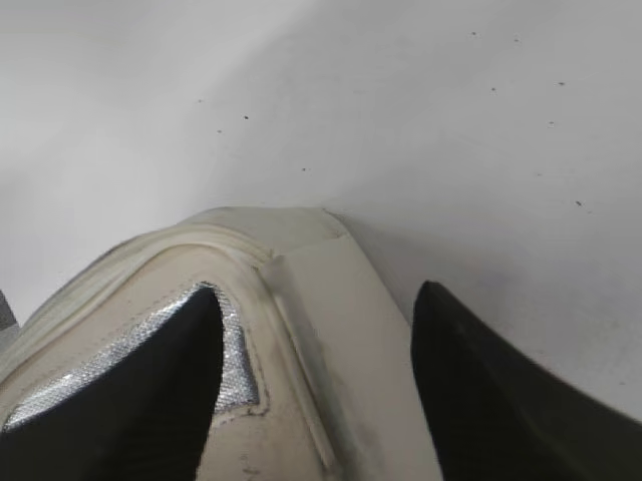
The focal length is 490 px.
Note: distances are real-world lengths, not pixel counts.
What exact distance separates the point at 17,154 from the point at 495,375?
1.133 ft

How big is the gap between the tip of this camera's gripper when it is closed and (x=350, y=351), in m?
0.045

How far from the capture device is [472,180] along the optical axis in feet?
0.813

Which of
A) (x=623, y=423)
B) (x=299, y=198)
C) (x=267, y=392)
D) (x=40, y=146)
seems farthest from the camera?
(x=40, y=146)

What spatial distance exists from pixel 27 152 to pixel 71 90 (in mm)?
53

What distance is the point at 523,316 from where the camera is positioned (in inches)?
9.65

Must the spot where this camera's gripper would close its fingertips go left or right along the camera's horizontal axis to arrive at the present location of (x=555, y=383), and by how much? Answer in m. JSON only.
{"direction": "right", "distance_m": 0.038}

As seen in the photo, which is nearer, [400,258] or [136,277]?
[136,277]

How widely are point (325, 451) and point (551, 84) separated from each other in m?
0.197

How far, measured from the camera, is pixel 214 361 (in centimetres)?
11.1

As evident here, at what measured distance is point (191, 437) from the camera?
97 mm

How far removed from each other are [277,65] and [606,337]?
21.6cm

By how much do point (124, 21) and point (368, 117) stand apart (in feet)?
0.531

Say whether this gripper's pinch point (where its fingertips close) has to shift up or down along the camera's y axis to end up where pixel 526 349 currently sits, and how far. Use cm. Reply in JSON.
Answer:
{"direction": "down", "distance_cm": 3.7}

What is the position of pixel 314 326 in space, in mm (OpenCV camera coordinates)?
(-3, 30, 144)

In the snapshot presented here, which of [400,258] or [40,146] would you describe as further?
[40,146]

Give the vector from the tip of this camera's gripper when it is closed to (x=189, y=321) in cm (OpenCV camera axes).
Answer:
(-2.6, -0.6, -2.3)

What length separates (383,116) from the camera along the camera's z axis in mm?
258

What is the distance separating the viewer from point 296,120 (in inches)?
10.70

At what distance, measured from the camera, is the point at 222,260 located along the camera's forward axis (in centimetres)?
13.7

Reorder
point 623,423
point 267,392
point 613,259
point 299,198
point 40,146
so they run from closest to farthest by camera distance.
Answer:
point 623,423 < point 267,392 < point 613,259 < point 299,198 < point 40,146

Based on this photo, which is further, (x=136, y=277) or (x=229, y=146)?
(x=229, y=146)

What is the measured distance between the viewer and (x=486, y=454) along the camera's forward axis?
7.6cm

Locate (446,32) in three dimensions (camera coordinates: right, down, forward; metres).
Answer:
(0.062, -0.095, 0.247)

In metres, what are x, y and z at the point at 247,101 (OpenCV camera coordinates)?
(-0.043, -0.069, 0.279)

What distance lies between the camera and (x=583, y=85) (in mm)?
231

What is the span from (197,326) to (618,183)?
212 millimetres
